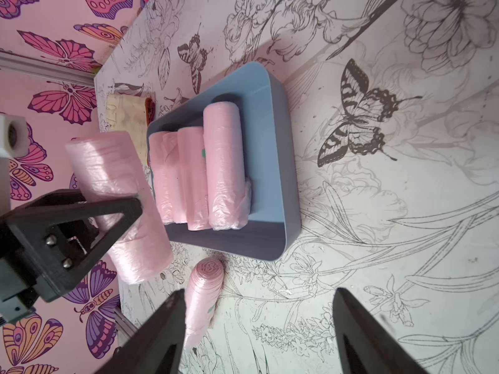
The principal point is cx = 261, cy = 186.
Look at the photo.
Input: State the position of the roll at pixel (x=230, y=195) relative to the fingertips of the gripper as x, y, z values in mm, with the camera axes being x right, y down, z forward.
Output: (-34, -37, 148)
